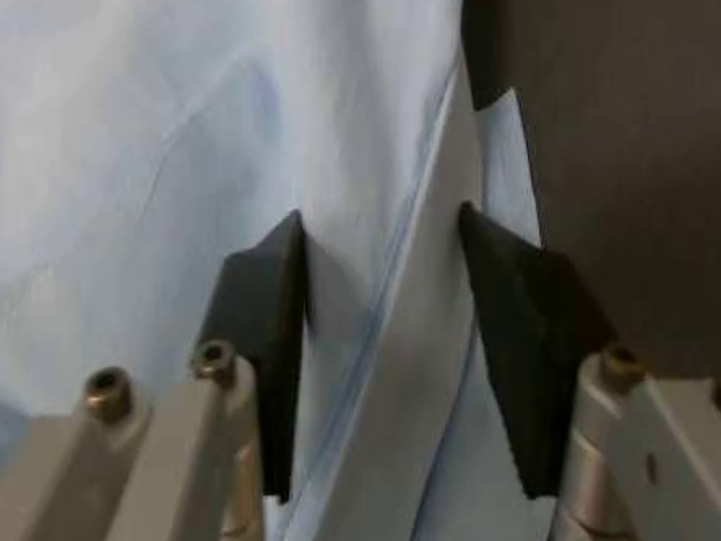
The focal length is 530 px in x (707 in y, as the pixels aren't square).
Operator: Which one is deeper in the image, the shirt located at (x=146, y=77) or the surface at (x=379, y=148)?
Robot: shirt located at (x=146, y=77)
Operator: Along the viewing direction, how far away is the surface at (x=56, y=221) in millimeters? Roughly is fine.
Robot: 188
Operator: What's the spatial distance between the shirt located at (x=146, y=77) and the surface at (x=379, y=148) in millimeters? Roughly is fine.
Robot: 94
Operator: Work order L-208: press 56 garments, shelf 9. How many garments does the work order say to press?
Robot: 56 garments
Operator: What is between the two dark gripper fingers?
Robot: Folded light blue fabric.
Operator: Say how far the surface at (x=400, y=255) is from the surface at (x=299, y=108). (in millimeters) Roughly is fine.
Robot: 41
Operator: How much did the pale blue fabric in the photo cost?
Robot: Can't tell from the photo.
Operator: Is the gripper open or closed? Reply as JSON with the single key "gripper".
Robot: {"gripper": "open"}
